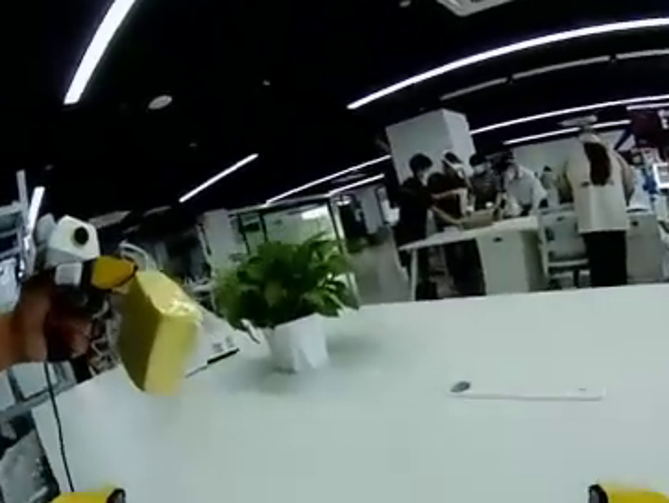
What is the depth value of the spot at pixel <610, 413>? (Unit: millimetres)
Roughly 390 millimetres
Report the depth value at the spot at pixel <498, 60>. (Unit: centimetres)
Roughly 411.4 centimetres
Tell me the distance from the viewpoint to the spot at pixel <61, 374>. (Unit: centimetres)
Roughly 175.1 centimetres
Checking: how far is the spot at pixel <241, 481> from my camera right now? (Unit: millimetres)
Roughly 490 millimetres
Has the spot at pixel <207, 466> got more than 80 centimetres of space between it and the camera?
No
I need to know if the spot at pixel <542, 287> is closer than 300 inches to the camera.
Yes
